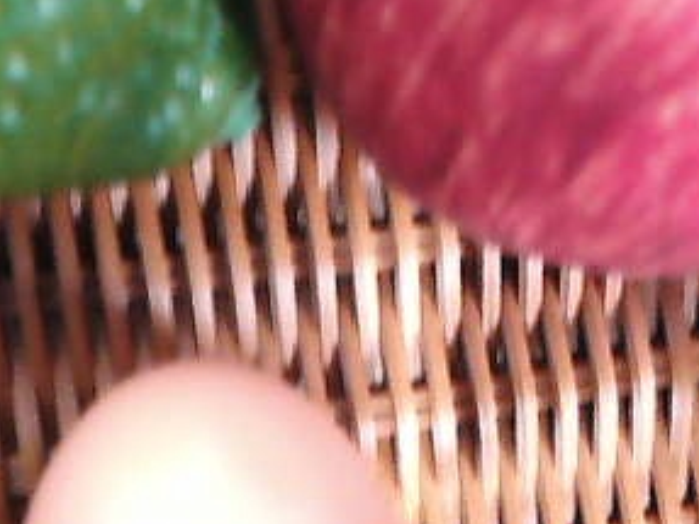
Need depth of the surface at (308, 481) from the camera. 107 mm, roughly.
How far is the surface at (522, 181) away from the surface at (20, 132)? That's roughly 43 mm.
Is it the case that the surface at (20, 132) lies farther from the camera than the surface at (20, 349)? No
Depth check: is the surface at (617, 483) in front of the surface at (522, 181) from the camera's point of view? No
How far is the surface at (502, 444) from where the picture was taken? Close to 147 mm.
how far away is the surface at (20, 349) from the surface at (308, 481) Somewhere around 48 mm.
